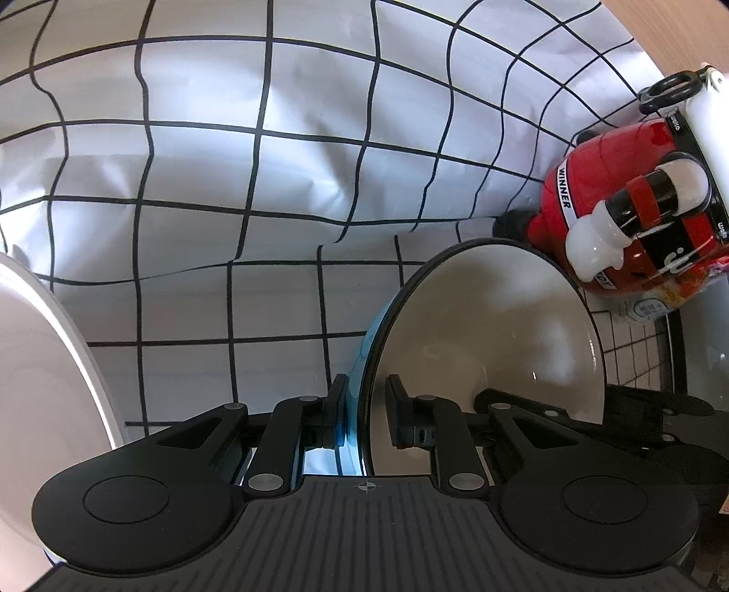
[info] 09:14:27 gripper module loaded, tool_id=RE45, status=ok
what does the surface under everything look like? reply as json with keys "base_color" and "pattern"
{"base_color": "white", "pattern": "black grid lines"}

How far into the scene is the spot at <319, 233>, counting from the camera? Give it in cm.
Approx. 16.9 cm

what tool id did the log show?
the log shows the tool id as RE45.

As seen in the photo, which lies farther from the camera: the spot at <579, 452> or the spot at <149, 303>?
The spot at <149, 303>

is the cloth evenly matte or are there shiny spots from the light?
shiny spots in places

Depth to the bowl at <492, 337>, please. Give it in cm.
Approx. 17.0 cm

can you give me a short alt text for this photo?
gripper over dishes on a checked cloth

